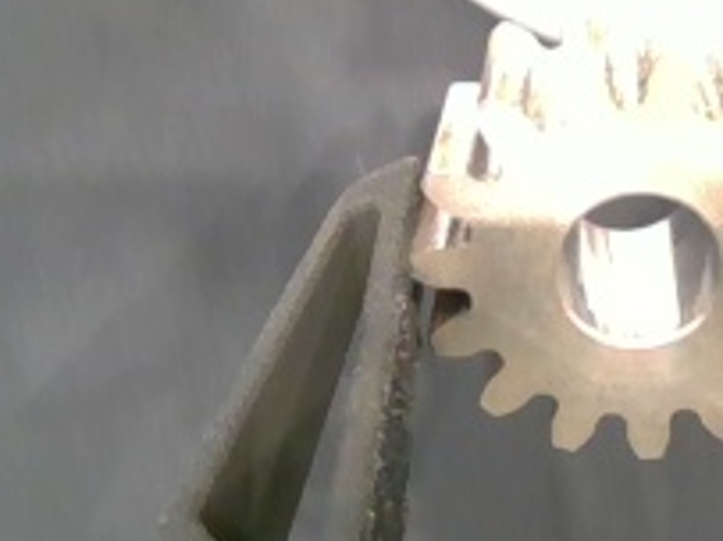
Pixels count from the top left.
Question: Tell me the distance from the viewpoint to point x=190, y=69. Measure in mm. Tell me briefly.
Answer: Its depth is about 206 mm.

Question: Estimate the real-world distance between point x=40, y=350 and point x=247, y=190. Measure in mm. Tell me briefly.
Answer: About 52 mm, straight-line.

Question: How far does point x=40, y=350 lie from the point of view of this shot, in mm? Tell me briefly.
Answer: Roughly 226 mm from the viewpoint.

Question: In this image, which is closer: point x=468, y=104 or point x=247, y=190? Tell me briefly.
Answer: Pretty sure it's point x=468, y=104.

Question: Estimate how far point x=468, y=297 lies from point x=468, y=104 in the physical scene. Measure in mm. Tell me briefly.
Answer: Looks like 20 mm.

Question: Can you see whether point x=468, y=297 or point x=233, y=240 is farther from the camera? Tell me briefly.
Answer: Point x=233, y=240 is the farther one.

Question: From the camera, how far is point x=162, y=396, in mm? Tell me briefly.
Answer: Around 224 mm.

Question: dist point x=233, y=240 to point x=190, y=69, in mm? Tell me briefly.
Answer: About 31 mm, straight-line.

